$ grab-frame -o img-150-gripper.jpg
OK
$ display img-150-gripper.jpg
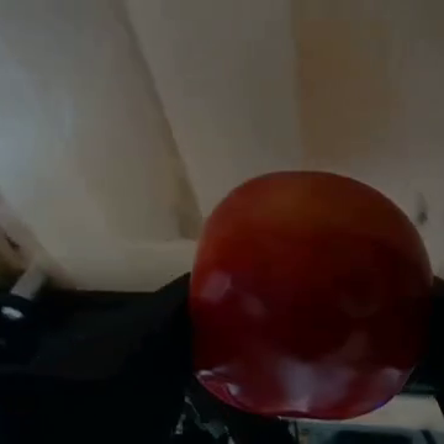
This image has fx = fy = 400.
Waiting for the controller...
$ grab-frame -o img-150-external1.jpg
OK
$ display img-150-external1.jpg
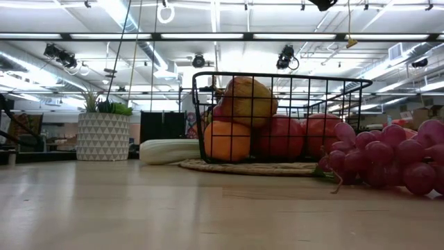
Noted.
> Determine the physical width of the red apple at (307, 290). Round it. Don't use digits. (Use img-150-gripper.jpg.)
Five centimetres
